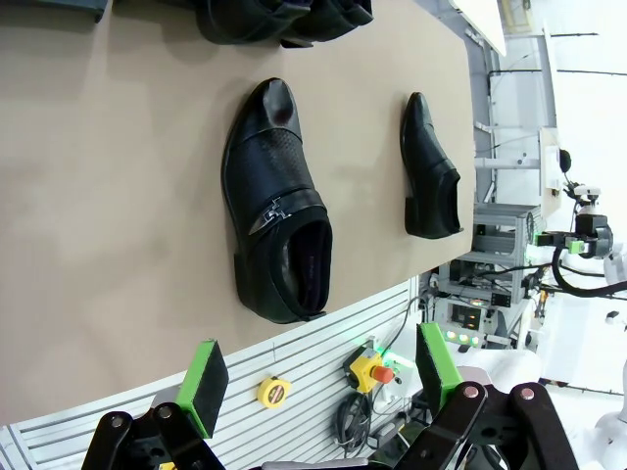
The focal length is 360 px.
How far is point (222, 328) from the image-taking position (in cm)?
39.8

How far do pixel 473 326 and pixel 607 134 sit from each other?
264.8 cm

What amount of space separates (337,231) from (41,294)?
0.39 m

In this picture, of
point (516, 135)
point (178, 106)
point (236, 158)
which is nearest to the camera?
point (178, 106)

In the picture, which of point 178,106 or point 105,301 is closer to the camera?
point 105,301

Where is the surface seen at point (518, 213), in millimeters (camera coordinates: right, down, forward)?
(1609, -214, 2503)

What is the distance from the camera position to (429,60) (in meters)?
0.68

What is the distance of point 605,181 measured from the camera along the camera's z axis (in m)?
2.89

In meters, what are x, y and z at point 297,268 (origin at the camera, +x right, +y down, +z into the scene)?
(-0.019, 0.030, 0.378)

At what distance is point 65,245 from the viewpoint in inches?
10.39

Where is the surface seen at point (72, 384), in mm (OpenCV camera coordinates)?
(-238, 140, 271)

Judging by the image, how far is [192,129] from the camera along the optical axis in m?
0.34

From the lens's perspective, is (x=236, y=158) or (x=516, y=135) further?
(x=516, y=135)

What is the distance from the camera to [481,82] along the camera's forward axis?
350.0cm

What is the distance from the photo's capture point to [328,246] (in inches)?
15.08

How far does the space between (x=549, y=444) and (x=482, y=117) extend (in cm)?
415.7

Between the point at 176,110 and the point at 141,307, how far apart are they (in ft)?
0.67

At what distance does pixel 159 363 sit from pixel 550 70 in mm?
4468

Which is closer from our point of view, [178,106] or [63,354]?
[63,354]

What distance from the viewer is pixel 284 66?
0.42m

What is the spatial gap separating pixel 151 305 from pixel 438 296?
2.80 metres

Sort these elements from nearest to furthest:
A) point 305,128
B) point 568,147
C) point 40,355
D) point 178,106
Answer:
point 40,355, point 178,106, point 305,128, point 568,147

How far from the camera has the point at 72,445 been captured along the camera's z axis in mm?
372
